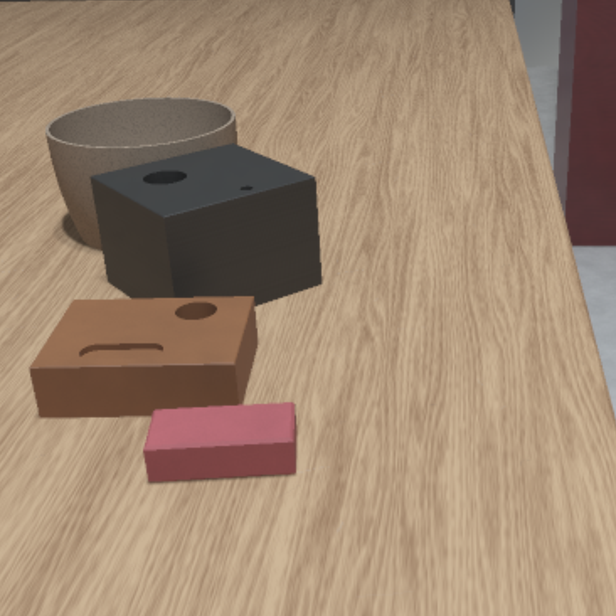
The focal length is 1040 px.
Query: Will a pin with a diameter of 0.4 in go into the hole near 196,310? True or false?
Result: True.
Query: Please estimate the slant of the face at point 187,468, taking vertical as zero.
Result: 0 degrees.
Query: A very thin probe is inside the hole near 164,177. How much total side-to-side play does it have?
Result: 0.9 in.
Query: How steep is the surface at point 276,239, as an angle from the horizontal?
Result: 90 degrees.
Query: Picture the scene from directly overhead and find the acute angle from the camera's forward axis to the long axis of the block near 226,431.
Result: 88 degrees.
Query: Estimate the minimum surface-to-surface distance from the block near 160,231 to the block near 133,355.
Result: 0.6 in.
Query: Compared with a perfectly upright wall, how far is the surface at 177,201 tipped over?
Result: 90 degrees.
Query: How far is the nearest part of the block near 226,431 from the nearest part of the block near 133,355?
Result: 0.8 in.
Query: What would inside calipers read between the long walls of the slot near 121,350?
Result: 0.6 in.
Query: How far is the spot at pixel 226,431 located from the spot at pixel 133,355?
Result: 3.0 in.
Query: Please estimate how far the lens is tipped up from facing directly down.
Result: 65 degrees.
